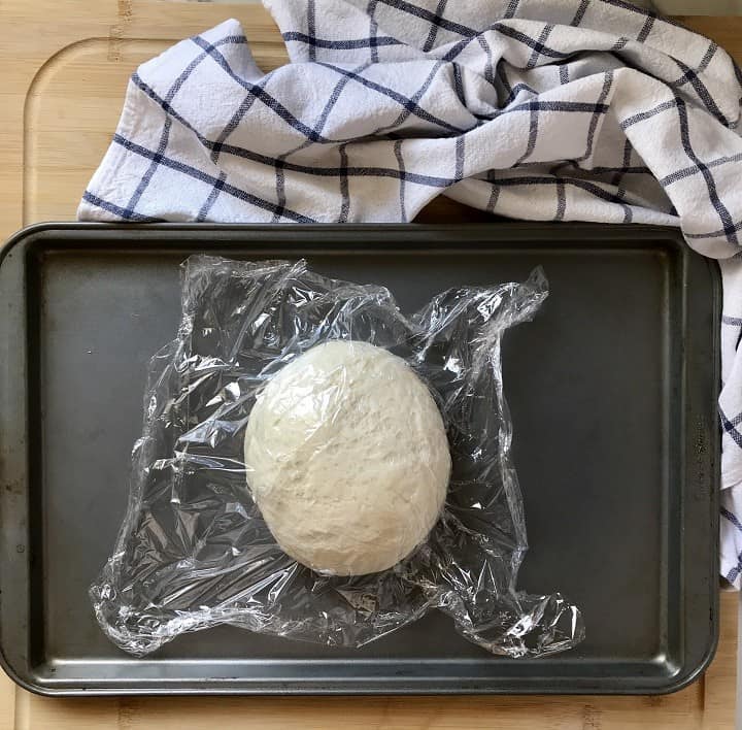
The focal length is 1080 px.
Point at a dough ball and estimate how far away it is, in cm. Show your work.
Location: (346, 458)
Edges: (336, 340), (359, 573)
Size in the image = √((359 - 336)² + (573 - 340)²) = 234 px
Physical size ≈ 13.6 cm
Depth = focal length × physical size / size in the image = 1080 × 13.6 / 234 = 62.8 cm
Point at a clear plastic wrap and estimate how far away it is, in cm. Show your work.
Location: (223, 524)
Edges: (132, 474), (511, 470)
Size in the image = √((511 - 132)² + (474 - 470)²) = 379 px
Physical size ≈ 23.8 cm
Depth = focal length × physical size / size in the image = 1080 × 23.8 / 379 = 67.8 cm
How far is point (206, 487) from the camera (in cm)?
68.2
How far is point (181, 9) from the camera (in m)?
0.699
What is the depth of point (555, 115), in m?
0.655
